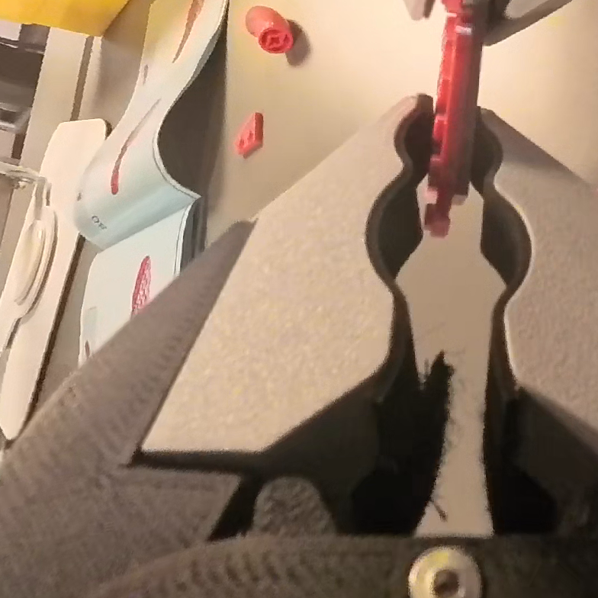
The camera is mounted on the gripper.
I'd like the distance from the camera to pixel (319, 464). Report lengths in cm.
Maybe 7.3 centimeters.
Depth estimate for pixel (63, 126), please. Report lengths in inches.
The camera is 22.4 inches from pixel (63, 126).
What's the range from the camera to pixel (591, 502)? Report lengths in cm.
Somewhere near 6.0 centimeters.
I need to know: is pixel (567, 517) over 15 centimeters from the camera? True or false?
false
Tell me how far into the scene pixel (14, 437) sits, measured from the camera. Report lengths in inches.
19.5 inches, roughly.
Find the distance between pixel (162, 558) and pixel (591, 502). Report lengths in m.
That's roughly 0.040 meters.
